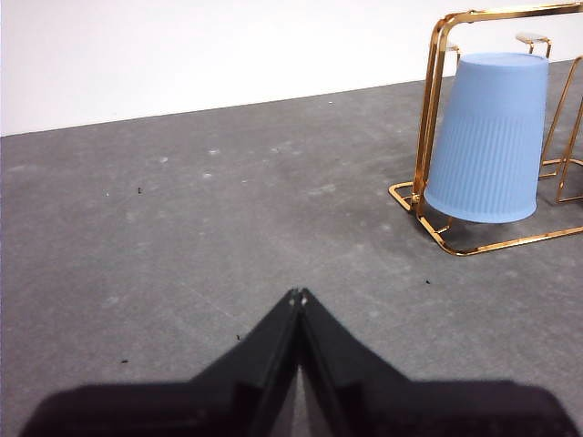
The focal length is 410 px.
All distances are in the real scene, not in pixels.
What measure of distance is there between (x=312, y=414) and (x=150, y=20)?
658 millimetres

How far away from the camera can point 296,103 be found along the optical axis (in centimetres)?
69.7

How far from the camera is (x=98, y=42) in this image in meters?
0.611

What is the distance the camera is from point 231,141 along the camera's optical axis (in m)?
0.565

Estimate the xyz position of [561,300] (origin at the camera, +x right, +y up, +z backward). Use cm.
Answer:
(18.0, -5.6, -28.4)

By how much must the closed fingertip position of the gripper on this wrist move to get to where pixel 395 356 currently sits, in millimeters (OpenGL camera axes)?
(59, -56, -118)

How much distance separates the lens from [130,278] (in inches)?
12.79

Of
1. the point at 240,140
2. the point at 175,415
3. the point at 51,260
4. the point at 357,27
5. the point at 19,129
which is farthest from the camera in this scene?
the point at 357,27

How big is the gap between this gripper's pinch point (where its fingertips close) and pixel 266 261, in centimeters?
20.4

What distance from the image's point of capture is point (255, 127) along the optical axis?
606 mm

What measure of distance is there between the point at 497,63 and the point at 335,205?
190 mm

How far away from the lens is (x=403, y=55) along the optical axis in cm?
75.4

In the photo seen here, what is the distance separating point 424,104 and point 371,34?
0.450 m

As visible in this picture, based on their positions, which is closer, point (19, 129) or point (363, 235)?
point (363, 235)

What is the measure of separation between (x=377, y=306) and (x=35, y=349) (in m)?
0.227

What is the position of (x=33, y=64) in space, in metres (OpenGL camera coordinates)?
(-0.384, 0.225, -0.601)

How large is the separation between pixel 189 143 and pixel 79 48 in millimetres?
230

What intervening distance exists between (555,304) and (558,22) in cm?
76.6

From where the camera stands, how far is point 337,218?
1.267ft

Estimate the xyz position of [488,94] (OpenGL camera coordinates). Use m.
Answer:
(0.122, 0.080, -0.267)

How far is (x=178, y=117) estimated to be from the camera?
65.8cm

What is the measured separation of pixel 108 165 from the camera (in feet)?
1.681

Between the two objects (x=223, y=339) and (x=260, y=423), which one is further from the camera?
(x=223, y=339)

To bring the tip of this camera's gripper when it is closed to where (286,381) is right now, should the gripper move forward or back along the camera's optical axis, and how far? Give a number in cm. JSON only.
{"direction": "back", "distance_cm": 3.1}

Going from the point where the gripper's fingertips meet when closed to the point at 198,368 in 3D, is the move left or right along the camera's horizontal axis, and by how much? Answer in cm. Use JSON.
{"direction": "left", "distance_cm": 6.0}

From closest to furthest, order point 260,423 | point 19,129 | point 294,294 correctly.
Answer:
point 260,423 → point 294,294 → point 19,129

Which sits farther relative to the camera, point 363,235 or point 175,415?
point 363,235
